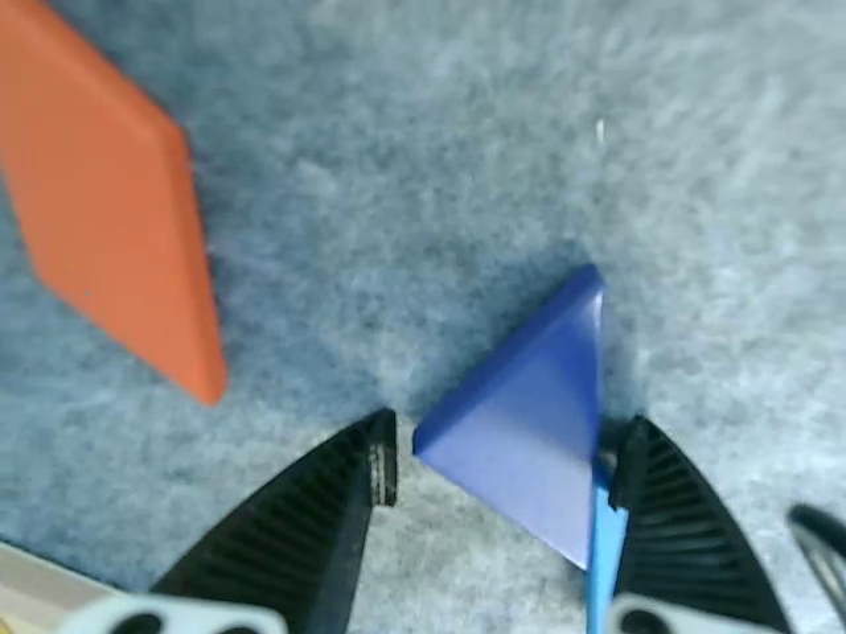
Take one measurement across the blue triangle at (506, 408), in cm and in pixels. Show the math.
Physical size ~ 3.0 cm
Opposite edges: (438, 403), (598, 417)
Size in pixels = sqrt((598 - 438)**2 + (417 - 403)**2) = 161 px
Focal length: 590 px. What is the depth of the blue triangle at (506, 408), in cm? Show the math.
Distance from the camera = focal length * physical size / size in pixels = 590 * 3.0 / 161 = 11.0 cm
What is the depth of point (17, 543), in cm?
13.8
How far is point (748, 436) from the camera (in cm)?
11.9
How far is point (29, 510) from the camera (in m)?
0.133
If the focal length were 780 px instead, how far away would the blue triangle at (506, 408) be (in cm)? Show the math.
Distance from the camera = focal length * physical size / size in pixels = 780 * 3.0 / 161 = 14.5 cm
